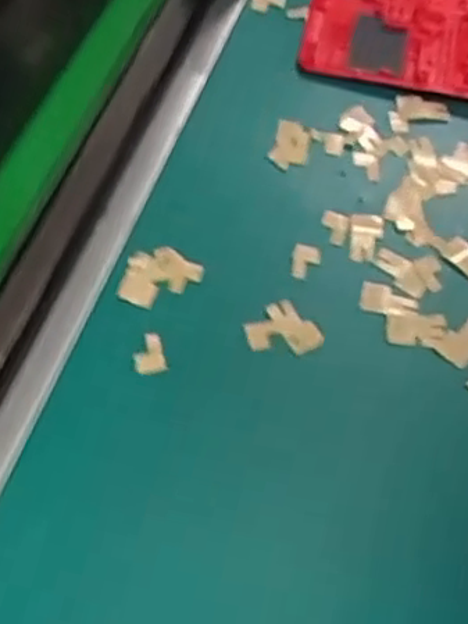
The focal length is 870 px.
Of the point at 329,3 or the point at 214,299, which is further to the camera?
the point at 329,3

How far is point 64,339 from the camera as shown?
1.289ft

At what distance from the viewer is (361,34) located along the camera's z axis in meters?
0.479

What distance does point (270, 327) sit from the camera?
40.5cm

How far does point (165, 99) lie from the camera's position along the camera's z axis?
1.504 feet

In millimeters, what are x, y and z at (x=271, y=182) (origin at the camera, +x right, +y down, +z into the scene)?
(19, -65, 449)

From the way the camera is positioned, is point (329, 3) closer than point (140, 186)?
No

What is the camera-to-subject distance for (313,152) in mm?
458

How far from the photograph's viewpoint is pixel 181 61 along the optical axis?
46.7cm

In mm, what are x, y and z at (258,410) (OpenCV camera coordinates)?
(12, 49, 423)

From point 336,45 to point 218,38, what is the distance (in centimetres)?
6.4

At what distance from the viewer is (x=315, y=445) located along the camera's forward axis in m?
0.425

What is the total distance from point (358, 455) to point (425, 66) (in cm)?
21.2

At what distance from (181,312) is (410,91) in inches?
6.98

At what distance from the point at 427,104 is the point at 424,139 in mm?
20

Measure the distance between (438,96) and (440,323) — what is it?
0.135 m

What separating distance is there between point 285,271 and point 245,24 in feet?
0.498

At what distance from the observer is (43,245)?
0.418 meters

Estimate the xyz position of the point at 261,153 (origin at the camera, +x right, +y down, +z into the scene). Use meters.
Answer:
(0.014, -0.081, 0.460)

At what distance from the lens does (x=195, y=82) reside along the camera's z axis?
0.465m
